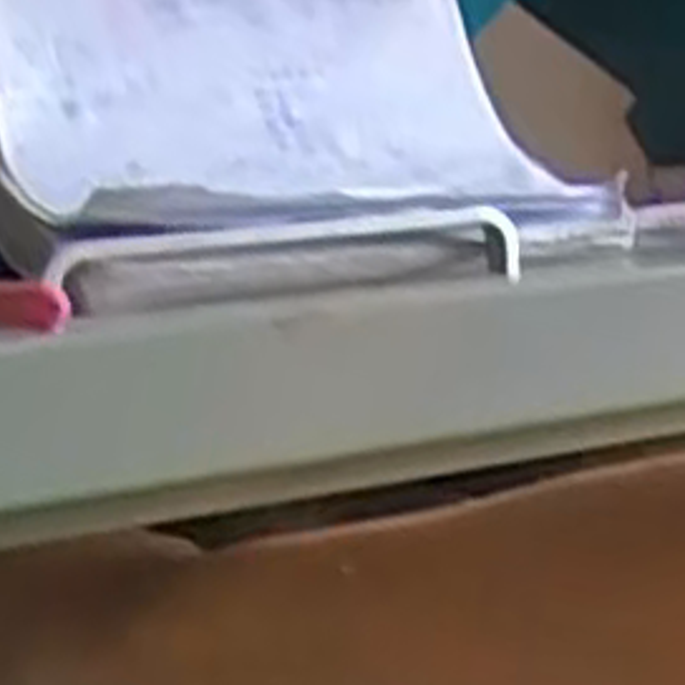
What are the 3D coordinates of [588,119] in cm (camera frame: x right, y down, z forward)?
(15.6, -14.1, 110.1)

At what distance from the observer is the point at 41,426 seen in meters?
0.408

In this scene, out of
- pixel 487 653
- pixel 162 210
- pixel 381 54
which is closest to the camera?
pixel 487 653

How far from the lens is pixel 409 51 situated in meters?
0.648

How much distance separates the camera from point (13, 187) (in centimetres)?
53.6

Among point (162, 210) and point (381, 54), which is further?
point (381, 54)

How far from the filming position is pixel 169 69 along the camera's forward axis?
59.8cm

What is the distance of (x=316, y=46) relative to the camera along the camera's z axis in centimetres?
63.5

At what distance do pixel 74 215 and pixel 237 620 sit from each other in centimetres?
14.8

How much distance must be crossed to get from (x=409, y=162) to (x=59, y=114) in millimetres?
130

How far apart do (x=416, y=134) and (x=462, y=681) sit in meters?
0.281

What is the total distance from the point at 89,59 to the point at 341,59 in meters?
0.102

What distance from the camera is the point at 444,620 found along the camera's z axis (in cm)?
39.7

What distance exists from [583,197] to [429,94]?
79 mm

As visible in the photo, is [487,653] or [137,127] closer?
[487,653]

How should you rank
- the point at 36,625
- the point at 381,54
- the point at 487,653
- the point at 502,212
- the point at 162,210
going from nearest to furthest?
the point at 487,653
the point at 36,625
the point at 162,210
the point at 502,212
the point at 381,54

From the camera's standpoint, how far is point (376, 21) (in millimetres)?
649

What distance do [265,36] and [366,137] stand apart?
5.2cm

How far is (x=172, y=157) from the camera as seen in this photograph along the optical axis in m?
0.582

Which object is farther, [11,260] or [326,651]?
[11,260]

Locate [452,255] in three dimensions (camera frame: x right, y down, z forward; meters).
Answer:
(0.036, -0.028, 0.565)

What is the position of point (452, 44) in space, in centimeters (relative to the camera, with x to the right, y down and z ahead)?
(4.1, -11.2, 65.1)

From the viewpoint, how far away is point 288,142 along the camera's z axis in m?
0.609
